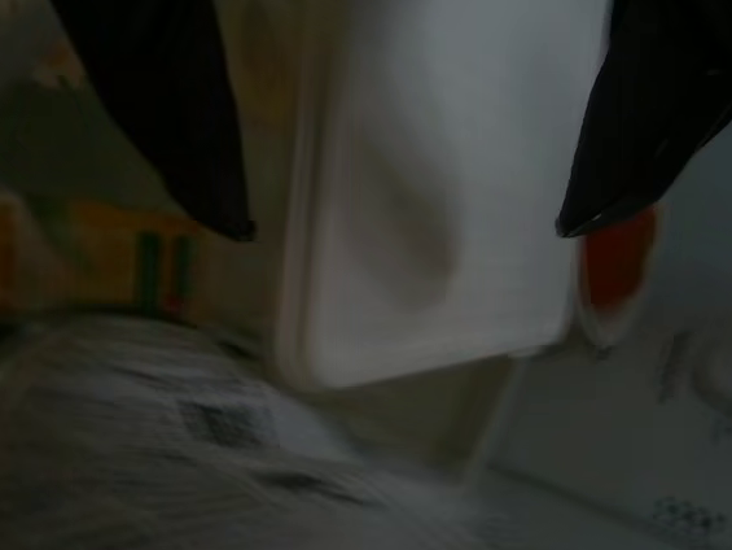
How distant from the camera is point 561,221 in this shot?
11.0 centimetres

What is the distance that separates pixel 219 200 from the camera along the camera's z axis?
95mm

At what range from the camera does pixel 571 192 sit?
0.10 metres

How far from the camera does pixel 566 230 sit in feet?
0.35

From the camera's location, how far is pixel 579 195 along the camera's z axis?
4.00 inches

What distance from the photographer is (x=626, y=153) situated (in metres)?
0.09
